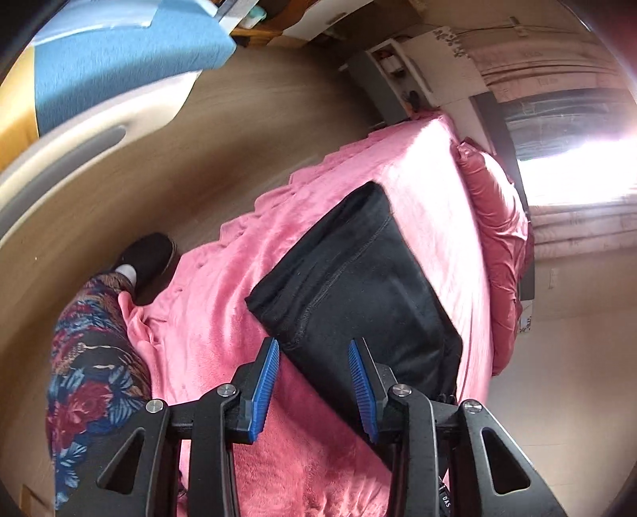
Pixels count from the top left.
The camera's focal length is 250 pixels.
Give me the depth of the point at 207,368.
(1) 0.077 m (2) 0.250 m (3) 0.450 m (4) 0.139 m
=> (4) 0.139 m
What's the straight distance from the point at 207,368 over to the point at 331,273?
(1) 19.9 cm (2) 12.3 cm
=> (2) 12.3 cm
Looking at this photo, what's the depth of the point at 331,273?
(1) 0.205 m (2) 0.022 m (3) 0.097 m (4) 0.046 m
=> (1) 0.205 m
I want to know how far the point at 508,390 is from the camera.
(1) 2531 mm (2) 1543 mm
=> (2) 1543 mm
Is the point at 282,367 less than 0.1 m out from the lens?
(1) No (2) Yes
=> (1) No
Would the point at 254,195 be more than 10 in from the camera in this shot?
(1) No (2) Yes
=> (2) Yes
